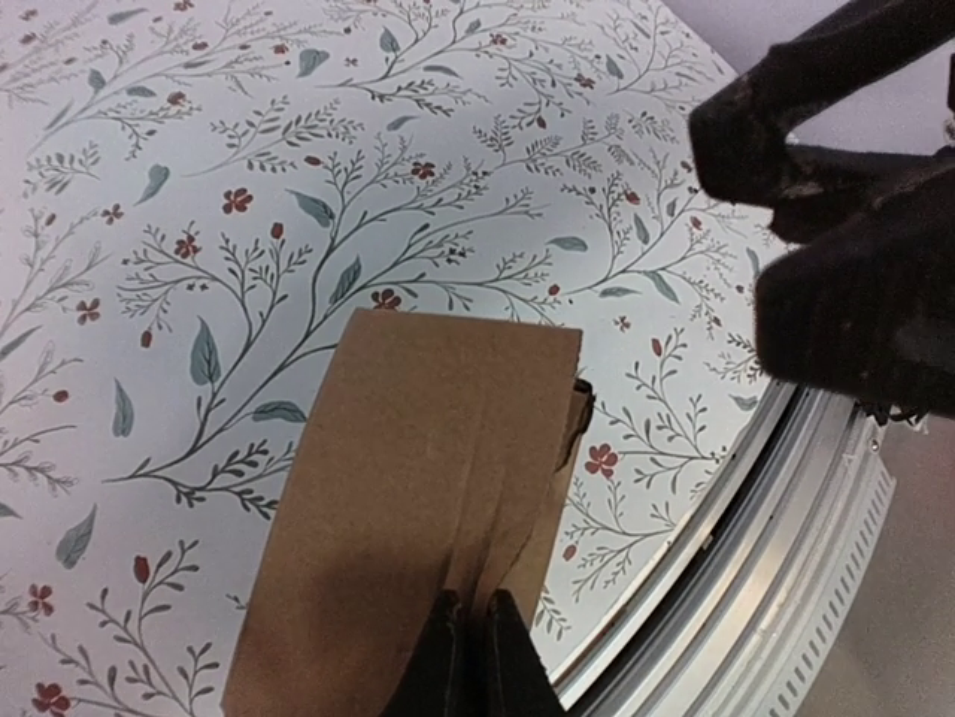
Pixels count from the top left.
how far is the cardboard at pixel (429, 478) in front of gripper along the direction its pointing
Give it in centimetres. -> ~2.0cm.
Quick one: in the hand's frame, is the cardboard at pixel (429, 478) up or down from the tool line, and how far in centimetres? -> 2.0cm up.
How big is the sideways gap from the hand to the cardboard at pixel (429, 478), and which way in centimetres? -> 0.9cm to the left.
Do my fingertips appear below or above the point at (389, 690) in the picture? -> Above.
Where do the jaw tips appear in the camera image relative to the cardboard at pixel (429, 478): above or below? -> Below.
